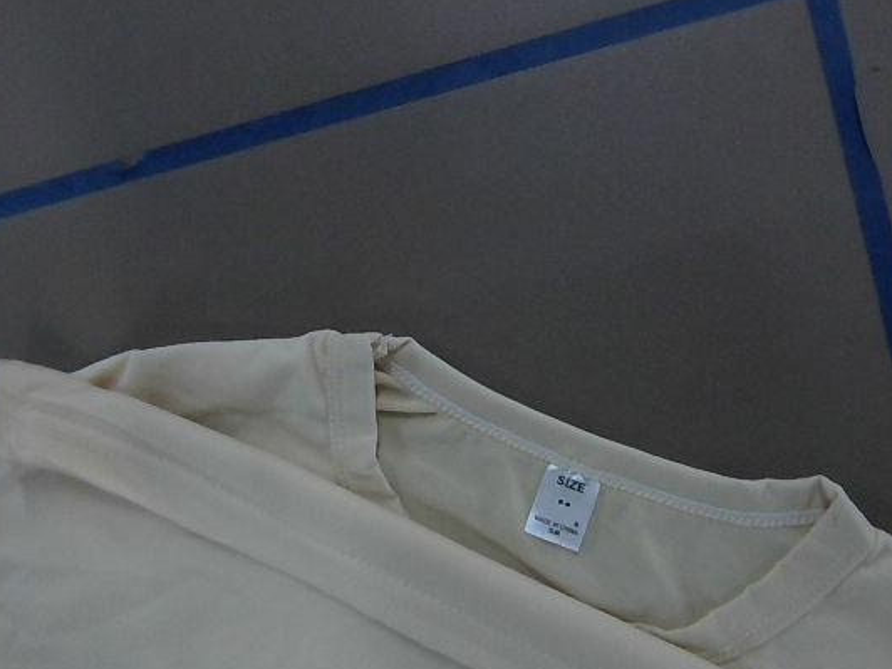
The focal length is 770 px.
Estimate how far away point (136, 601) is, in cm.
29.9
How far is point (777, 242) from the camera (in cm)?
27.0
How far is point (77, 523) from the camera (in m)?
0.30
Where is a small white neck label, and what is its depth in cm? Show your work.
Position in the image: (567, 495)
Edge pixels: (550, 542), (576, 473)
Size in pixels = √((576 - 550)² + (542 - 473)²) = 74 px
Actual size ≈ 2.7 cm
Depth = focal length × actual size / size in pixels = 770 × 2.7 / 74 = 28.1 cm
